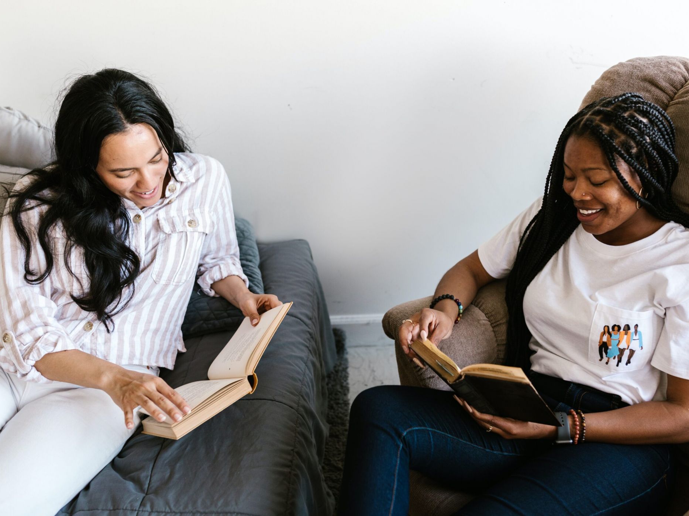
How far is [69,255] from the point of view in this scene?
117 cm

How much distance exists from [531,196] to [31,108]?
5.26 feet

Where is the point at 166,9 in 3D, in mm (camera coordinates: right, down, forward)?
(-489, -686, 1485)

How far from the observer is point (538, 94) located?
1621mm

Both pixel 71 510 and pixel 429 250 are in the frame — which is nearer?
pixel 71 510

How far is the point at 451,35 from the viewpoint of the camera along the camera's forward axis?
1.53 meters

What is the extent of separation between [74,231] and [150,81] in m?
0.62

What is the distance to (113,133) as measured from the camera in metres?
1.07

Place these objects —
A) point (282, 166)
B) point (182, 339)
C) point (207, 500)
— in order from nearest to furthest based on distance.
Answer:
1. point (207, 500)
2. point (182, 339)
3. point (282, 166)

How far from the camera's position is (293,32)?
1.52m

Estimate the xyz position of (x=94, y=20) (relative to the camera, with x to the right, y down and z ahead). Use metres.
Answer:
(-0.69, -0.66, 1.49)

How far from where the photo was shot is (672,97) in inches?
45.9

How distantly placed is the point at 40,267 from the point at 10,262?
6 cm

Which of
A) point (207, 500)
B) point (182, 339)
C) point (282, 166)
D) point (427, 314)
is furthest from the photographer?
point (282, 166)

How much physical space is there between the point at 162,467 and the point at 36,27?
1240 millimetres

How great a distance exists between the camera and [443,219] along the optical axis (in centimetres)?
185

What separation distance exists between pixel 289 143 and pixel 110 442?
998mm

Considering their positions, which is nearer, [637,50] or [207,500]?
[207,500]

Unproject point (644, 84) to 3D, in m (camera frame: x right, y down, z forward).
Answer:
(0.67, -0.39, 1.19)

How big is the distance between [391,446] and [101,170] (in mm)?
807

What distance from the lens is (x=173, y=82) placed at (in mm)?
1584

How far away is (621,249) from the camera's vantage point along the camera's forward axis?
1075mm

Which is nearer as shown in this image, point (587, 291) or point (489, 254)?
point (587, 291)
